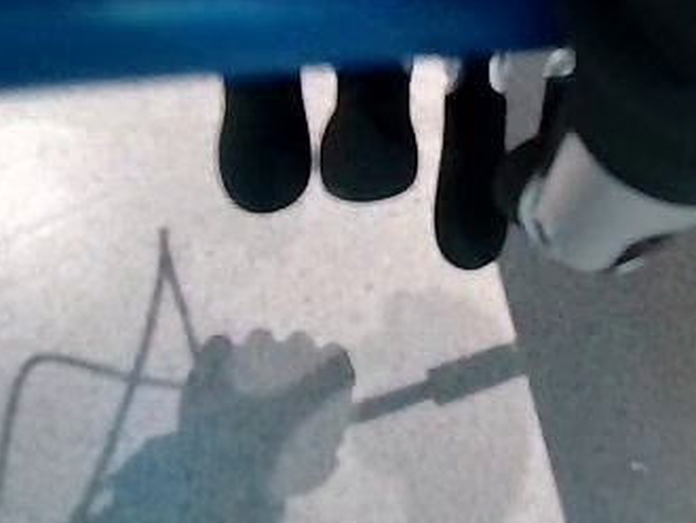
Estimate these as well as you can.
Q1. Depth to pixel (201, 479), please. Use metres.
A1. 0.347 m.

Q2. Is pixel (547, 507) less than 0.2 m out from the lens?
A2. No.

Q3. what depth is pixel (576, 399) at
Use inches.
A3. 16.4 in.

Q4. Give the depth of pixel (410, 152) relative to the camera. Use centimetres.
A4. 14.0 cm.

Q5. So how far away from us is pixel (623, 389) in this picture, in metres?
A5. 0.430 m.

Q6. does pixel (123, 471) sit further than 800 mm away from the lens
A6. No.

